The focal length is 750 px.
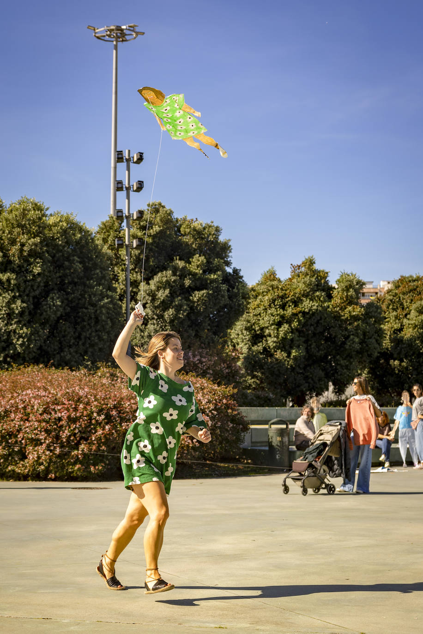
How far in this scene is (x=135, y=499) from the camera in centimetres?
522

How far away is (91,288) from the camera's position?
2877 cm

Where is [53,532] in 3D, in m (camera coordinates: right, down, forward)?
(-1.70, 2.31, 8.01)

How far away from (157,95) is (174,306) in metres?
27.2

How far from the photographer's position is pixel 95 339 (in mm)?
28781

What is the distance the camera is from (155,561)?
510cm

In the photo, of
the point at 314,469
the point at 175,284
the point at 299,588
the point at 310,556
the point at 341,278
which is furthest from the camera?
the point at 341,278

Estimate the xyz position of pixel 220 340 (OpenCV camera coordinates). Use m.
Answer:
(0.42, 1.11, 34.72)

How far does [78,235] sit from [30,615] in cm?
2524

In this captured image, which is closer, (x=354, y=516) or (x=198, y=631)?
(x=198, y=631)

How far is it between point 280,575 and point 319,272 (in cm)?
3839

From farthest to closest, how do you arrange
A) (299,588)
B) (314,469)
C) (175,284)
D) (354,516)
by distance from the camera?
(175,284) > (314,469) > (354,516) > (299,588)

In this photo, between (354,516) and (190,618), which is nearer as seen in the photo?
(190,618)

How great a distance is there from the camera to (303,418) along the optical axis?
565 inches

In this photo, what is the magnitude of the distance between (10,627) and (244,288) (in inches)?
1305

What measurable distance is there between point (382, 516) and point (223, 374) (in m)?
18.3

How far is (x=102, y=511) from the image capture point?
962 centimetres

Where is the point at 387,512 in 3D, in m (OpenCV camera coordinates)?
(2.30, 2.56, 9.79)

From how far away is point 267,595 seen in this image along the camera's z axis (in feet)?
17.1

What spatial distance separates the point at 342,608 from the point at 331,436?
721 cm

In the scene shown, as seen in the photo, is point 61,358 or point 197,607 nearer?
point 197,607

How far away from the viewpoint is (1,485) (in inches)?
505

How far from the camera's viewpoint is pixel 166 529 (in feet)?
27.0
